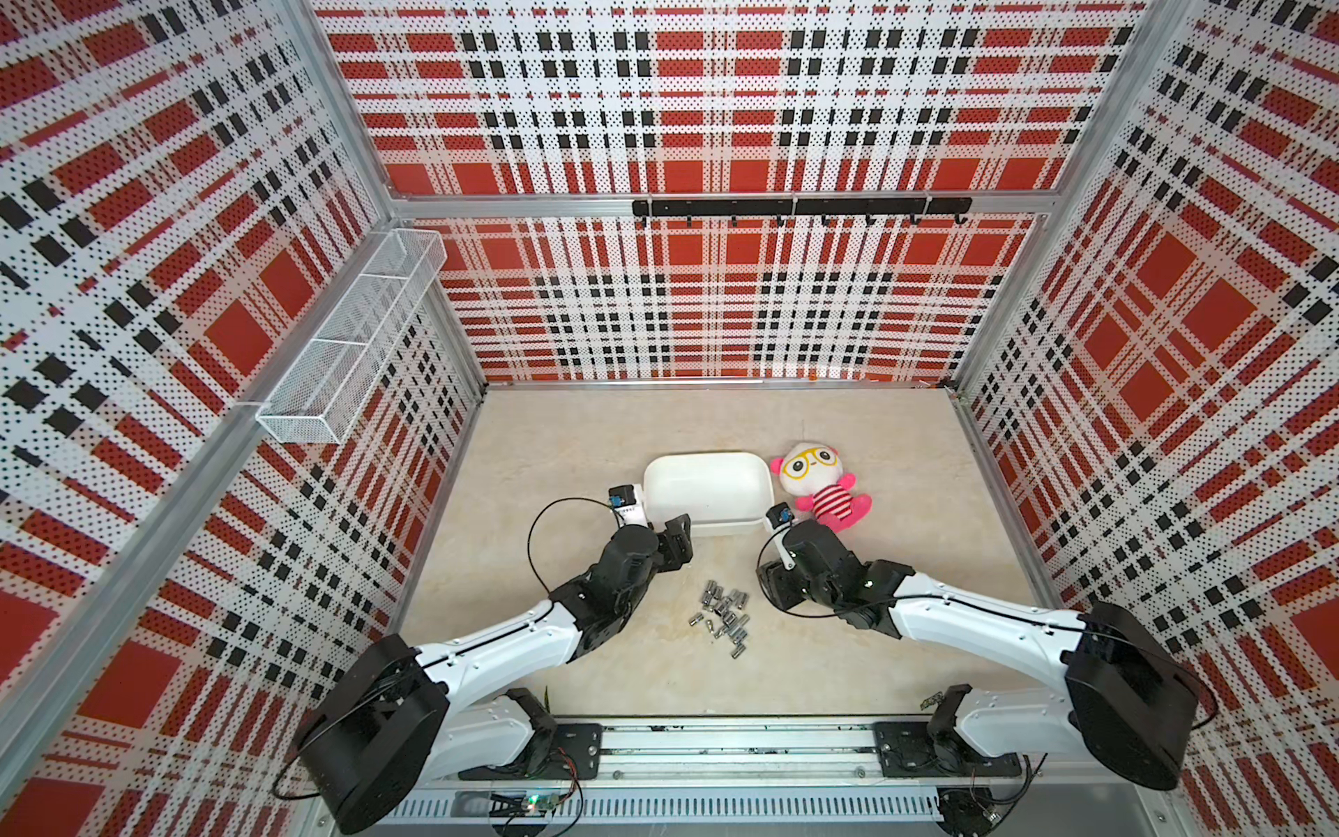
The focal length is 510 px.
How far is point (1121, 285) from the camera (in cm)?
81.2
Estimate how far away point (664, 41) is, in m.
0.743
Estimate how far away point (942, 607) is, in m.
0.543
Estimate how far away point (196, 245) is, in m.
0.579
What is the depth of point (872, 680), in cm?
82.1
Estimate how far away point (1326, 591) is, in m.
0.549
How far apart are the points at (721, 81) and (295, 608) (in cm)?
98.8
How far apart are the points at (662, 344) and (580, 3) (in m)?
0.647
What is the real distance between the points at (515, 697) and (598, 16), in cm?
93.5
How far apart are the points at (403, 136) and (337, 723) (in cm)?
85.4
